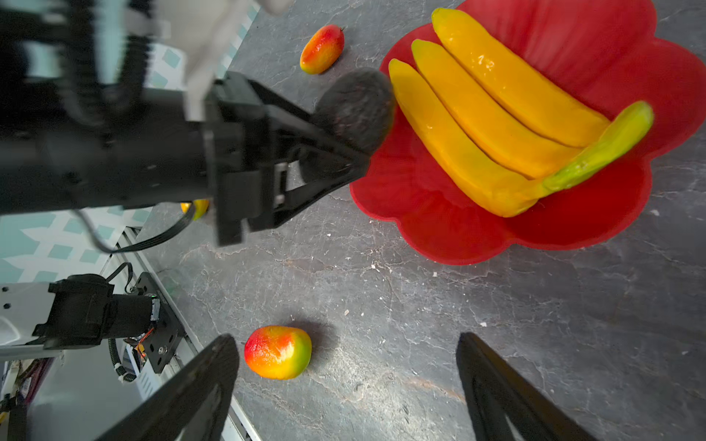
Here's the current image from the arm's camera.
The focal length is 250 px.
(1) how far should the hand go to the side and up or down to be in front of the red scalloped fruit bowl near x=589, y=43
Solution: Approximately 0.202 m right and 0.112 m up.
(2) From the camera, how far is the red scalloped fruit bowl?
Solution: That's 0.203 m.
